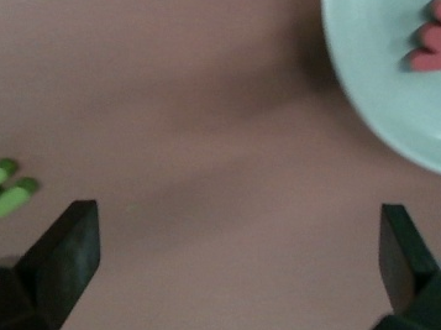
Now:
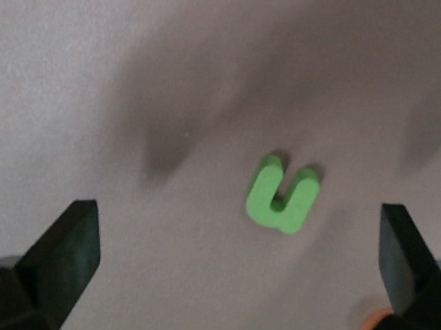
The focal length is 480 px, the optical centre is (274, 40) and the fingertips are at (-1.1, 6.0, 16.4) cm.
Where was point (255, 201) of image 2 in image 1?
out of view
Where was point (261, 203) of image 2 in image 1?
out of view
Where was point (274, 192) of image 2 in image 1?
out of view
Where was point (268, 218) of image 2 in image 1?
out of view
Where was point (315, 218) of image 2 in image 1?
[20, 213]
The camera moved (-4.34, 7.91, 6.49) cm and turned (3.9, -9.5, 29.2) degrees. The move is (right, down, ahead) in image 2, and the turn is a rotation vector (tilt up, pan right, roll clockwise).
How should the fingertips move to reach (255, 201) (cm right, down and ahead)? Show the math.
In image 1: out of view, so can't triangulate
Depth by eye: about 17.4 cm
Right of the camera = (x - centre x) * depth / focal length = (255 - 274) * 17.4 / 480 = -0.7 cm
Down from the camera = (y - centre y) * depth / focal length = (201 - 40) * 17.4 / 480 = 5.8 cm
From the fingertips = (right, down, depth) - fingertips = (-0.7, 5.8, 17.4) - (-1.1, 6.0, 16.4) = (0.4, -0.2, 1.0) cm
Is that point where the fingertips would close? maybe
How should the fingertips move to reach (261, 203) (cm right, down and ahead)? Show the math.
In image 1: out of view, so can't triangulate
Depth by eye: about 17.4 cm
Right of the camera = (x - centre x) * depth / focal length = (261 - 274) * 17.4 / 480 = -0.5 cm
Down from the camera = (y - centre y) * depth / focal length = (203 - 40) * 17.4 / 480 = 5.9 cm
From the fingertips = (right, down, depth) - fingertips = (-0.5, 5.9, 17.4) - (-1.1, 6.0, 16.4) = (0.6, -0.1, 1.0) cm
Is that point where the fingertips would close? maybe
